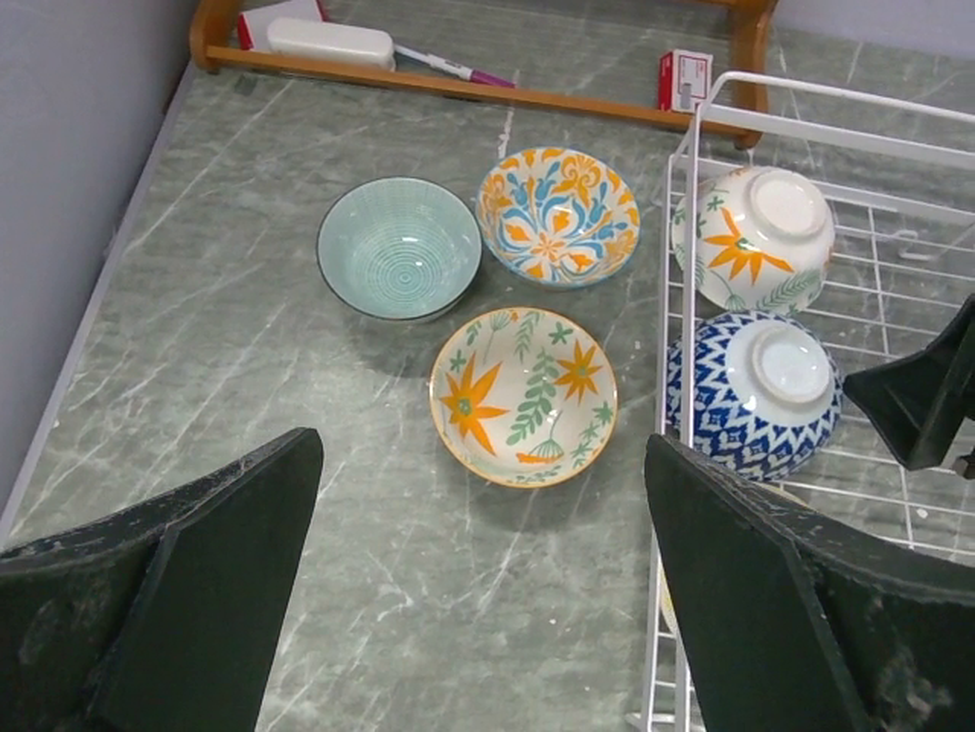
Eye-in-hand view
(1) Roughly how far is the blue-and-white bowl @ (767, 380) from the white bowl @ (767, 229) in the actual scene?
Solution: About 10.9 centimetres.
(2) Roughly how far is the floral bowl @ (523, 385) from the teal bowl @ (398, 240) in the actual scene?
Solution: About 14.0 centimetres.
(3) Would you mind estimating how wide the teal bowl @ (398, 240) is?
Solution: About 11.1 centimetres.
(4) I'd like to know the width of the floral bowl @ (523, 385).
Solution: About 11.9 centimetres.
(5) between the floral bowl @ (523, 385) and the blue-and-white bowl @ (767, 380) which is further from camera
Solution: The floral bowl.
